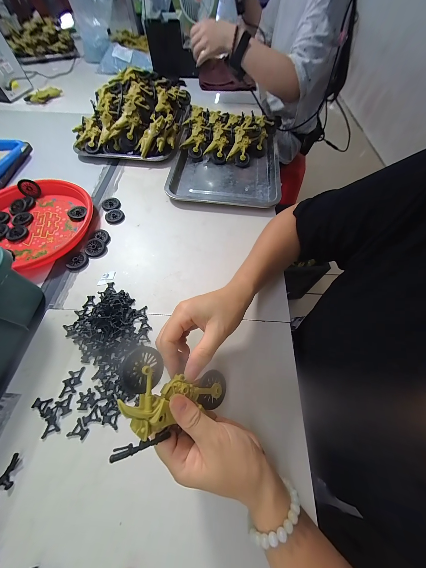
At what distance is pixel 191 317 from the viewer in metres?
0.20

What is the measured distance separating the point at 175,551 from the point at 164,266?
0.35 meters

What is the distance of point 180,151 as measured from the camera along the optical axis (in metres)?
0.51

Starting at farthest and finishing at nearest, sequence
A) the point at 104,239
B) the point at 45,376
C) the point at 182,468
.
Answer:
the point at 104,239, the point at 45,376, the point at 182,468

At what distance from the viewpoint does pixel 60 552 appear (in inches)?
7.63

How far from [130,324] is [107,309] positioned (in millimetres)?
43

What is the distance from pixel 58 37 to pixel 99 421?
1549mm

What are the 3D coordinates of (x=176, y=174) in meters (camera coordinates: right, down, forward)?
(-0.092, -0.273, 0.480)

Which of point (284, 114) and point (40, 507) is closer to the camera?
point (40, 507)

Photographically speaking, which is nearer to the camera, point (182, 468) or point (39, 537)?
point (182, 468)

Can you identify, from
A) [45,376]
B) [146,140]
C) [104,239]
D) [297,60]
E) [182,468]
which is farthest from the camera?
[297,60]

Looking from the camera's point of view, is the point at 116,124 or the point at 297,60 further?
the point at 297,60

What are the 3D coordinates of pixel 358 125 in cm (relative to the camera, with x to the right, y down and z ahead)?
(150.3, -164.6, 199.5)

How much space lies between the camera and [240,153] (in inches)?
20.06

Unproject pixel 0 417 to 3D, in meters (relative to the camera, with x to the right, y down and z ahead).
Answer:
(-0.273, 0.172, 0.247)

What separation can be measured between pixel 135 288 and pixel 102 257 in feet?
0.33

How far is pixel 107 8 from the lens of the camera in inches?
31.65

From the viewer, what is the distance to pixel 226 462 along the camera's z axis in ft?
0.51

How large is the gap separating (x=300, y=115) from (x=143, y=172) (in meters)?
0.70

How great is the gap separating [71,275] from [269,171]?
1.656 feet

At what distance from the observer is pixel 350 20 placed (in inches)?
22.32

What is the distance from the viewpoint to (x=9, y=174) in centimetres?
47.1

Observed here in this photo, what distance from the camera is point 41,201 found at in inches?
17.19
